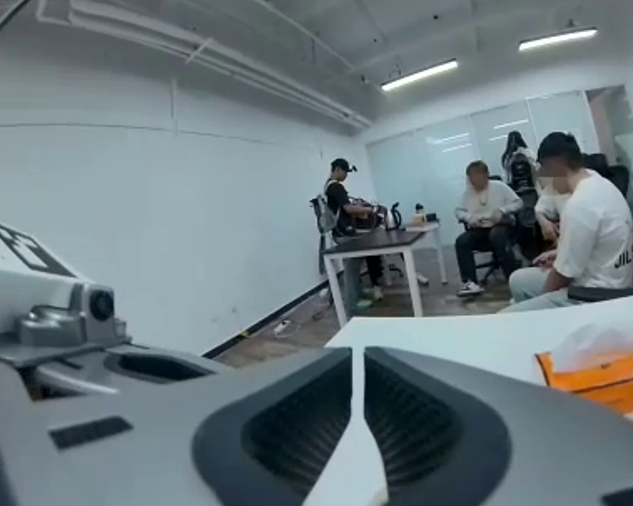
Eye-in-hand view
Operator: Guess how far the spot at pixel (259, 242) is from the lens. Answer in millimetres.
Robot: That's 2884 millimetres.
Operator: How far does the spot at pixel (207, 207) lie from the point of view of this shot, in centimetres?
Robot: Somewhere near 241.0 centimetres.
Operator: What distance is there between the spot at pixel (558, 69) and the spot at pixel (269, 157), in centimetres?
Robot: That's roughly 512.3 centimetres.
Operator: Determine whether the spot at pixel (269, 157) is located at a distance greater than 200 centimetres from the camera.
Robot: yes
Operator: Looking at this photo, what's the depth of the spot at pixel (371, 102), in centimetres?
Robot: 456.3 centimetres from the camera.
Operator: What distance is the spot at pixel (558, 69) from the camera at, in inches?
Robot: Maybe 95.3 inches.
